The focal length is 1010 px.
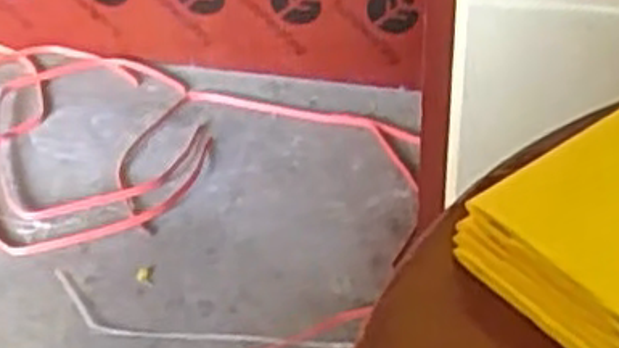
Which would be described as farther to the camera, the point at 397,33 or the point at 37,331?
the point at 397,33

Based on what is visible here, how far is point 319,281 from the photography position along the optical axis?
3.947 ft

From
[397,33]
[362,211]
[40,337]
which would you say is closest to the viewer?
[40,337]

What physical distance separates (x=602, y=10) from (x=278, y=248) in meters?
0.61

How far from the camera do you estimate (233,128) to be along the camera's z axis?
1.43 meters

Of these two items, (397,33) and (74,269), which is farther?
(397,33)

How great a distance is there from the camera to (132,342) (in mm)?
1154

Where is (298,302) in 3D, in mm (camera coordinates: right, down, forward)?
(-13, 149, 1181)

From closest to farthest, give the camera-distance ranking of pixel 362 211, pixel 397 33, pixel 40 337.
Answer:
pixel 40 337, pixel 362 211, pixel 397 33

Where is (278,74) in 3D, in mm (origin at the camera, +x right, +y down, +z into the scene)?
(-44, -145, 1509)

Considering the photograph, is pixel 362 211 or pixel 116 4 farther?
pixel 116 4

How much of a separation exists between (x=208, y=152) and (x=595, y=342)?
970 millimetres

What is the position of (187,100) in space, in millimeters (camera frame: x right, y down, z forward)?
(-173, -104, 1483)

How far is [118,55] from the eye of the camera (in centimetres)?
156.8

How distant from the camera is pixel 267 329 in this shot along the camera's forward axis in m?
1.15

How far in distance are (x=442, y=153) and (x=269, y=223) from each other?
0.45m

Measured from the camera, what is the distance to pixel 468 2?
0.78 m

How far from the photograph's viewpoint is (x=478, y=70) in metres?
0.82

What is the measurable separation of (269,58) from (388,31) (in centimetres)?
19.9

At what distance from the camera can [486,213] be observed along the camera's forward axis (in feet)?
1.66

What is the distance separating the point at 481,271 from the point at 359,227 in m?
0.74

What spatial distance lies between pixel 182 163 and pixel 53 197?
168 mm

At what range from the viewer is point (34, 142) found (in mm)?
1401
